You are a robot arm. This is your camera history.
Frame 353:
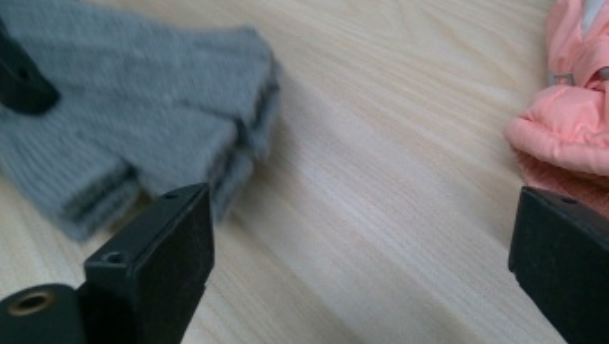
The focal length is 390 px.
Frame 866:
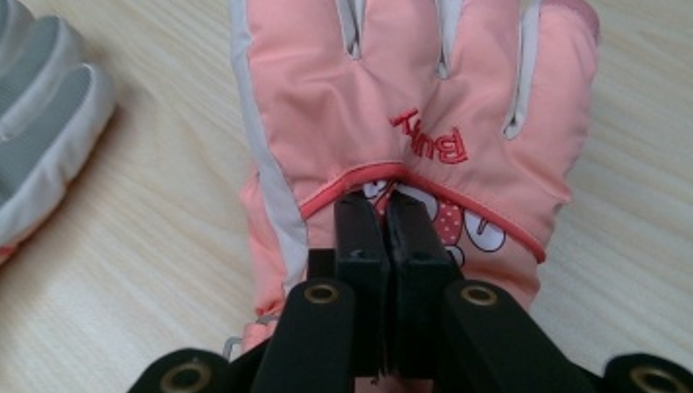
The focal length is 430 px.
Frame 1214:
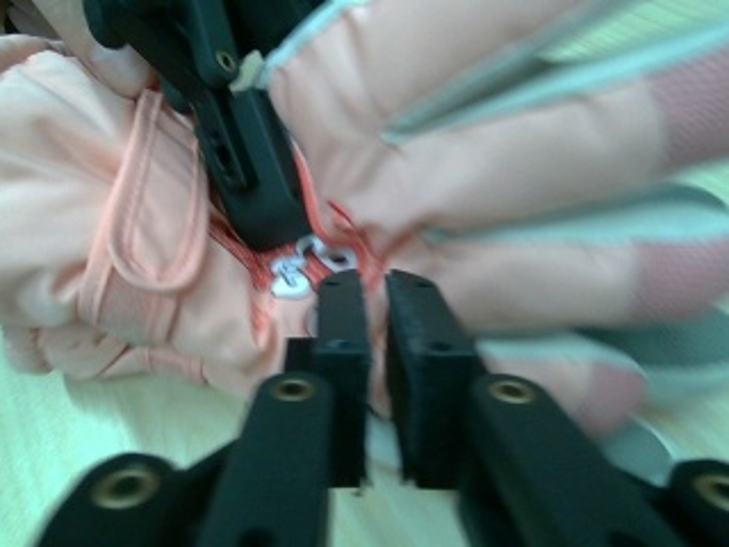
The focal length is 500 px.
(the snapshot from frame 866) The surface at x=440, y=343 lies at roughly 7.5 cm from the camera.
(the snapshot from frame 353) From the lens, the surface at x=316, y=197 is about 15.7 cm away.
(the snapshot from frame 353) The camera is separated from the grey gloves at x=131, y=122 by 13.9 cm.
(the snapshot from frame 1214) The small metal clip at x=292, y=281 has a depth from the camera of 12.5 cm.
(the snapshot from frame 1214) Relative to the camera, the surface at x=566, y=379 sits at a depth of 9.8 cm.
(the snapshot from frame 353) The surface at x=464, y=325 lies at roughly 12.4 cm from the camera.
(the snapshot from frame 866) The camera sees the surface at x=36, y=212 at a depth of 17.2 cm.
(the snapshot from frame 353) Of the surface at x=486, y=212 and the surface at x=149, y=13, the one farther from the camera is the surface at x=149, y=13.
